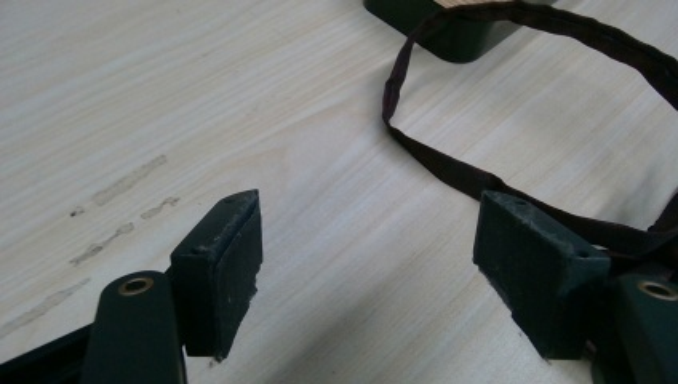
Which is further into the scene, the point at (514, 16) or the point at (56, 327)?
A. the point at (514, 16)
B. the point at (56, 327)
A
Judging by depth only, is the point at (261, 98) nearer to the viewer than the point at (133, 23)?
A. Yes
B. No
A
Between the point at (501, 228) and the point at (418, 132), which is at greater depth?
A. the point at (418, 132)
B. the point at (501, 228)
A
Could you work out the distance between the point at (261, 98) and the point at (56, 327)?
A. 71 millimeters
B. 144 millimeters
B
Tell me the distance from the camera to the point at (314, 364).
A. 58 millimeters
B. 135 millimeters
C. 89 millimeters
B
